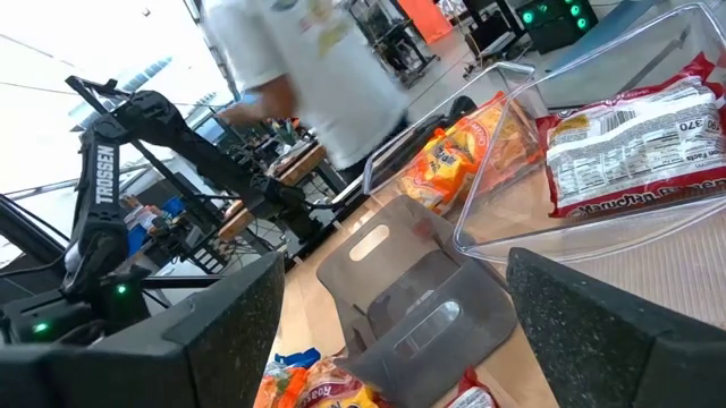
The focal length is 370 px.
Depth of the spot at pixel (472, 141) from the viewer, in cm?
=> approx. 50.2 cm
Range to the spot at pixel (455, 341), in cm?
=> approx. 27.2 cm
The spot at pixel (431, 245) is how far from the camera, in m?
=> approx. 0.477 m
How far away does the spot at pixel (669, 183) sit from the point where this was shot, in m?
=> approx. 0.255 m
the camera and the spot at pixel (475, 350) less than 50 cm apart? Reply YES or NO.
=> YES
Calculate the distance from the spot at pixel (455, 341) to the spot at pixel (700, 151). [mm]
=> approx. 214 mm
